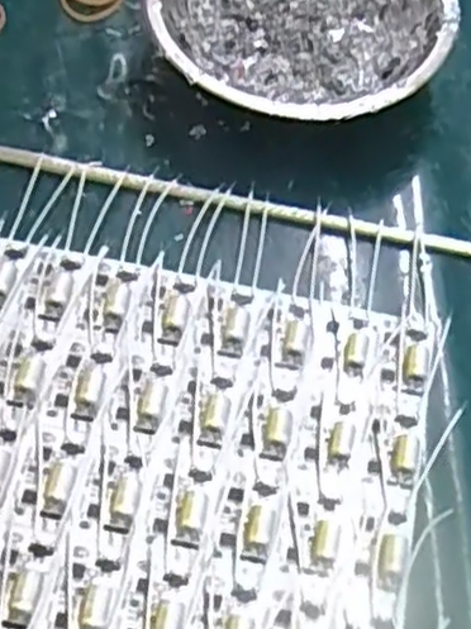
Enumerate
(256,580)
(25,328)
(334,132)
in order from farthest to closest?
1. (334,132)
2. (25,328)
3. (256,580)

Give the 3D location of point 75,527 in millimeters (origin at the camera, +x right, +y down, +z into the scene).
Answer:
(-53, 70, 288)

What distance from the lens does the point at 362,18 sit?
0.390 metres

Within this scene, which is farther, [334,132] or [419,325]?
[334,132]

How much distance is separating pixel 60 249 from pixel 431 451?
0.520 feet

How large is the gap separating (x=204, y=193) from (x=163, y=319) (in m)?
0.059

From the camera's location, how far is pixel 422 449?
301 millimetres

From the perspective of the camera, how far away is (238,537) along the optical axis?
0.943 feet

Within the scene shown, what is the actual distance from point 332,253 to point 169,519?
122mm

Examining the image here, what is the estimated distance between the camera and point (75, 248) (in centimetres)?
33.7

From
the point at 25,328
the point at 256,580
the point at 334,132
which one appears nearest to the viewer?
the point at 256,580

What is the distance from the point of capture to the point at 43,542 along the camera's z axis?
287 mm

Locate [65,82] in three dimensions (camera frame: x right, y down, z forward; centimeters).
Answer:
(-7.6, -10.4, 38.1)

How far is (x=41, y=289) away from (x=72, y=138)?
0.076 meters

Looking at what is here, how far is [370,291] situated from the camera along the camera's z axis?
0.332 m

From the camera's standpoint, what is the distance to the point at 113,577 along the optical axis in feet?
0.925

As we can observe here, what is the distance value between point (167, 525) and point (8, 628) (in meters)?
0.058

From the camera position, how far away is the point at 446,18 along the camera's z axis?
350 millimetres

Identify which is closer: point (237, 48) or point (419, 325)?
point (419, 325)

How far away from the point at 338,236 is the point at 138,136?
9.7cm

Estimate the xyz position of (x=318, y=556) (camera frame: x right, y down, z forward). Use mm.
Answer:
(27, 78, 283)

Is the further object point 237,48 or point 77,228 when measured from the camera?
point 237,48

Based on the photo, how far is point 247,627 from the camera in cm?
27.4
